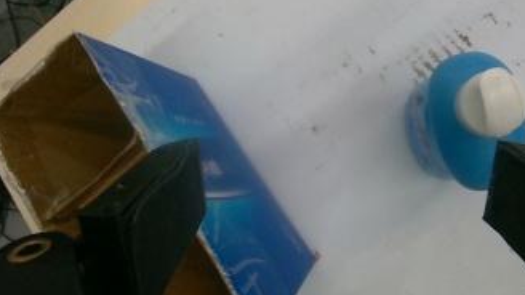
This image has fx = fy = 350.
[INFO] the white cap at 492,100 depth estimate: 16.3 centimeters
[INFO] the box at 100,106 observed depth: 34.0 centimeters
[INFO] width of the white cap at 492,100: 3.1 centimeters
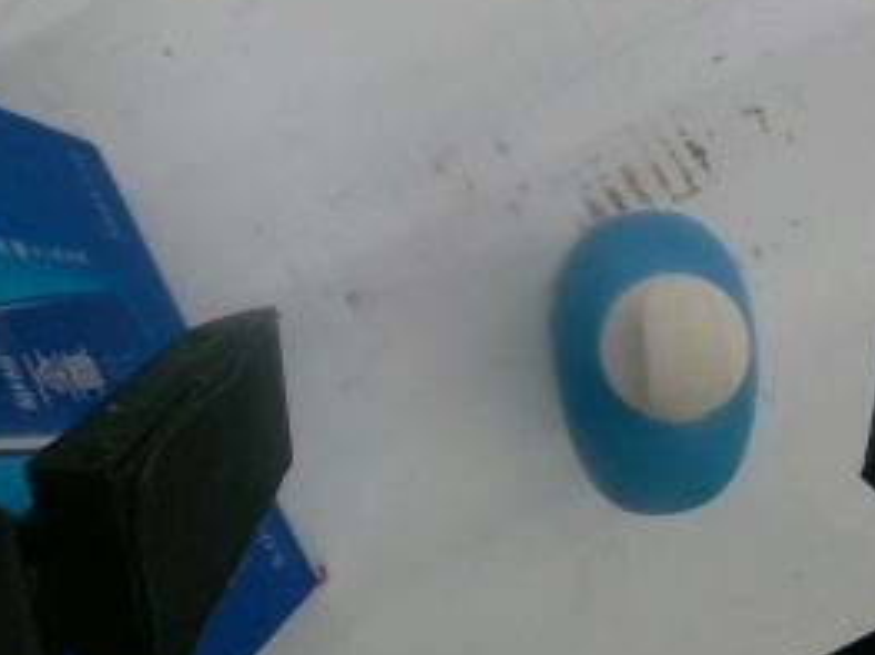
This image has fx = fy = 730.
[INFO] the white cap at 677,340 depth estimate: 15.0 centimeters
